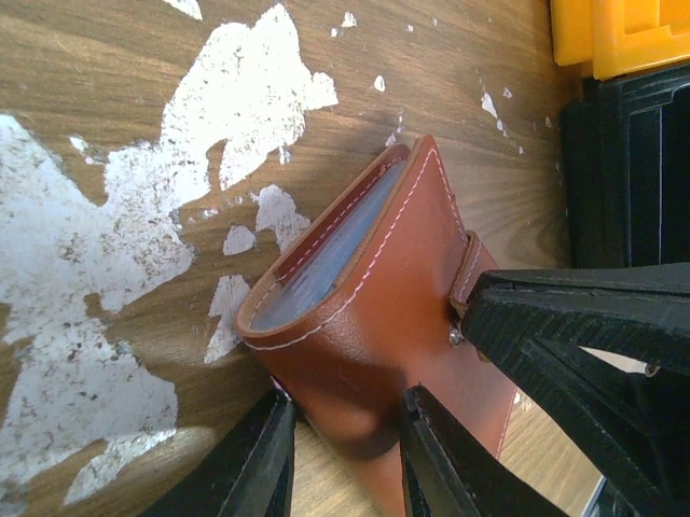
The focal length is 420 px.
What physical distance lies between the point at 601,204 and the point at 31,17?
0.233 meters

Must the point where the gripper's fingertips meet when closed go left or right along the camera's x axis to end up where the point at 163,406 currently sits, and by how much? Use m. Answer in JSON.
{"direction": "left", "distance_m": 0.034}

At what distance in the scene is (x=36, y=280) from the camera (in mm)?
63

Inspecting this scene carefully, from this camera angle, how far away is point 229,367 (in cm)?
8.8

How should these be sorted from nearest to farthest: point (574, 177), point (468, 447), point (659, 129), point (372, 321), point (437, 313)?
point (468, 447)
point (372, 321)
point (437, 313)
point (659, 129)
point (574, 177)

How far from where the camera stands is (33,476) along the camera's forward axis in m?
0.064

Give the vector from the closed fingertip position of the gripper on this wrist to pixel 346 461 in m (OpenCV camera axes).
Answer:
(0.000, 0.012, 0.002)

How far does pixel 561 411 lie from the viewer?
108 millimetres

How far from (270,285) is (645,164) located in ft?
0.631

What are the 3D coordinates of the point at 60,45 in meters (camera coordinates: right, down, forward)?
(-0.043, -0.033, 0.064)

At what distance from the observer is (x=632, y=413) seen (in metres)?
0.112

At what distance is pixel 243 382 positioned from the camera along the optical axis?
9.0 centimetres

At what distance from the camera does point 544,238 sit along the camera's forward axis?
0.707ft

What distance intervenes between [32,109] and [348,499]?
0.114 m

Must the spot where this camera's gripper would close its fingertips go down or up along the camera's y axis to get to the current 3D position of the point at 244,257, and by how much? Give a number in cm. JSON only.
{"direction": "up", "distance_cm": 3.5}

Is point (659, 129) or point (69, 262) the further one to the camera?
point (659, 129)

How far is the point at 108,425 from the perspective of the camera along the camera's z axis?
7.2 cm

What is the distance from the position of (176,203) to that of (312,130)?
3.9 centimetres

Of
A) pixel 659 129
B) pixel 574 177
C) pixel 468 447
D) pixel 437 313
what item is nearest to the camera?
pixel 468 447

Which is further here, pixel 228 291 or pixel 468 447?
pixel 228 291

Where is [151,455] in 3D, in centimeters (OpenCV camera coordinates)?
(-3.5, 3.5, 7.7)

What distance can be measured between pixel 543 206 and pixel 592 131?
0.042 metres

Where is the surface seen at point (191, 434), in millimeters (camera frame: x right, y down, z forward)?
(-30, 34, 82)

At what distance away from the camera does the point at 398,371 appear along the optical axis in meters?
0.094

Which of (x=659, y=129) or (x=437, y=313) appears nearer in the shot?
(x=437, y=313)

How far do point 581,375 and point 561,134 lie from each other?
0.527 ft

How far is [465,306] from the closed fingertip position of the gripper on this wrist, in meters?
0.042
